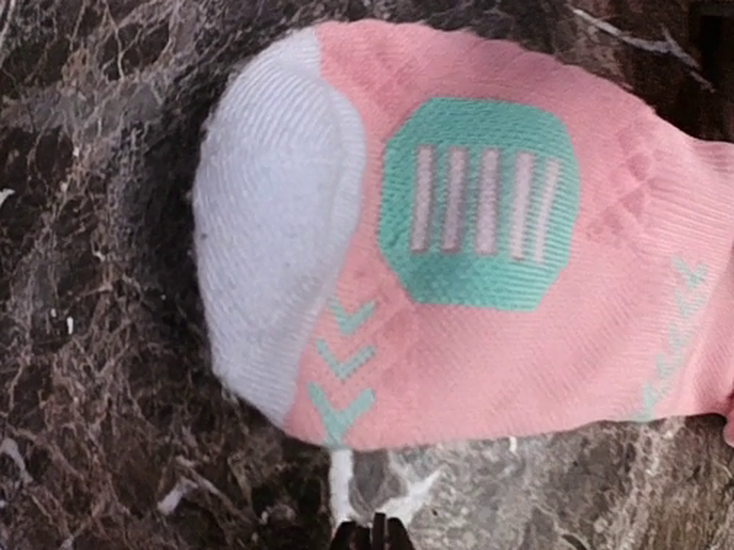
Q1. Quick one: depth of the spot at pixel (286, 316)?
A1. 0.088m.

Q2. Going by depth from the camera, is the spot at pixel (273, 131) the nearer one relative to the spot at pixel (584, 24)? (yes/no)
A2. Yes.

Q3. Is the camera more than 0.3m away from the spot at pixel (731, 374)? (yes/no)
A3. No.

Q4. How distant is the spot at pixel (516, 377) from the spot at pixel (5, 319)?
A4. 0.117m.

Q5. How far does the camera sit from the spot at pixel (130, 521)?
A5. 0.098m.

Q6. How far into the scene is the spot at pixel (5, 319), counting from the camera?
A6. 0.095m.

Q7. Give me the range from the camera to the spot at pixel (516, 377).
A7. 0.105m.

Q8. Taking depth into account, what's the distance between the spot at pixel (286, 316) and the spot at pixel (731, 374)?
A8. 0.142m.

